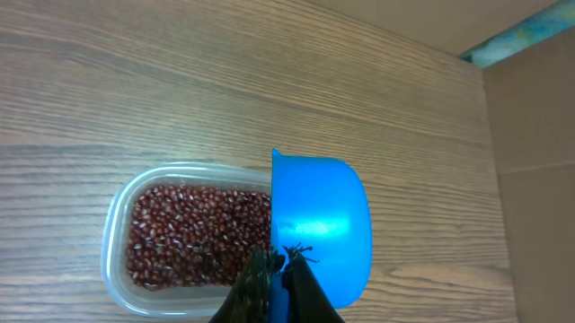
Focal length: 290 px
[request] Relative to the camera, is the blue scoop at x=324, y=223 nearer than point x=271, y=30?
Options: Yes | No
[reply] Yes
